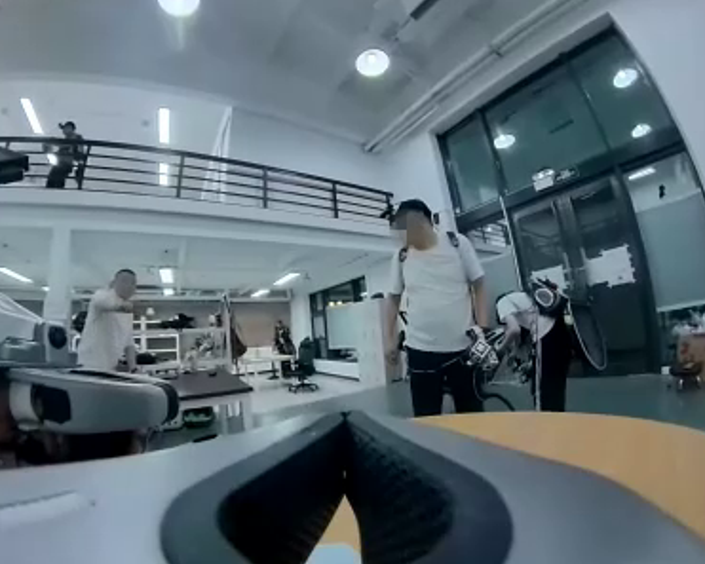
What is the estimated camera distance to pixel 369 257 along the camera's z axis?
458.5cm

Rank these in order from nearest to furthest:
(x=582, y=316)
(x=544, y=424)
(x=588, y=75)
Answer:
1. (x=544, y=424)
2. (x=582, y=316)
3. (x=588, y=75)

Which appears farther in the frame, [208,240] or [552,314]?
[208,240]

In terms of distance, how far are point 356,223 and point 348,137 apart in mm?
1579

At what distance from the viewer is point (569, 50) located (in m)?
2.302

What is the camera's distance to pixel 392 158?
4486 mm

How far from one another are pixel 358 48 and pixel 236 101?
6.068ft

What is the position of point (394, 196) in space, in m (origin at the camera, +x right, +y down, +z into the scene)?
(0.670, -1.373, 4.453)

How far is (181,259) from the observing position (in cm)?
361.0

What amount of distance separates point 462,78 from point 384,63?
106.9 cm

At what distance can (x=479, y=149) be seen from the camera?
3.600 meters

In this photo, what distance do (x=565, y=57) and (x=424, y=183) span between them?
2464mm

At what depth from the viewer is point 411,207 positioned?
4.566 ft

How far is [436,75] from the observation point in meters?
3.395

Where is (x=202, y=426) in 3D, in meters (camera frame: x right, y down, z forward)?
(-1.404, 1.357, 2.344)

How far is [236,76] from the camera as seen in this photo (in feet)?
11.104

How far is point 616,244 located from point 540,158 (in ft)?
4.346

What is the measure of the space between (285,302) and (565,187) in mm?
5449

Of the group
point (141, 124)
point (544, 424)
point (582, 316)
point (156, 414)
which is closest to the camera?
point (156, 414)

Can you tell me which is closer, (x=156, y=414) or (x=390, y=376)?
(x=156, y=414)

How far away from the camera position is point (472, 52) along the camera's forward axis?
2.912 meters

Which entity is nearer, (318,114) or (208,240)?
(208,240)

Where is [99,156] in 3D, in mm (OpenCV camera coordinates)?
(-2921, -1446, 2508)
